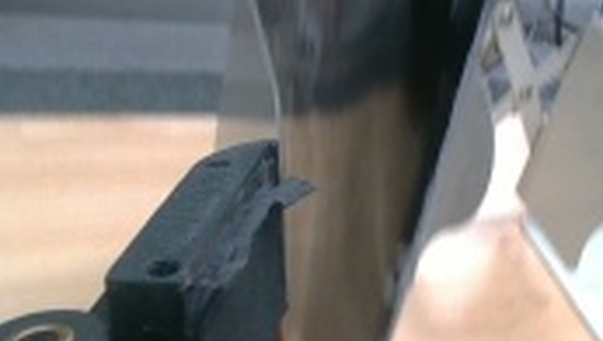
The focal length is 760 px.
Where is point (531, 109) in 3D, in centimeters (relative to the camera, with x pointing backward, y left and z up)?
(-44.6, -14.1, 3.7)

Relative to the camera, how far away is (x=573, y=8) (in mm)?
2088

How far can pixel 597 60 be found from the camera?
0.40 metres

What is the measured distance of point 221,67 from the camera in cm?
170.3

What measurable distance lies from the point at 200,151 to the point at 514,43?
0.21 m

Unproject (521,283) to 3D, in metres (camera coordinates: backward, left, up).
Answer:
(-0.450, -0.135, -0.069)

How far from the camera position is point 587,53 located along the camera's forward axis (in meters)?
0.41

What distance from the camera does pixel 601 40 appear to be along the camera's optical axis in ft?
1.30

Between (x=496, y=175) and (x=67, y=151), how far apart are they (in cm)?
28.4

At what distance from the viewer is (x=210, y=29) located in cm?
181.3

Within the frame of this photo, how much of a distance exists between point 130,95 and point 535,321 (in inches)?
49.35

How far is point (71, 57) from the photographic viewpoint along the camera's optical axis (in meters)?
1.63

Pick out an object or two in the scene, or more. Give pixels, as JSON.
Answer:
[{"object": "upright magazine", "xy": [357, 85]}]

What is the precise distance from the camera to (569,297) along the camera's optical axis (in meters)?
0.45

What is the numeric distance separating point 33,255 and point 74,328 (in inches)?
14.08
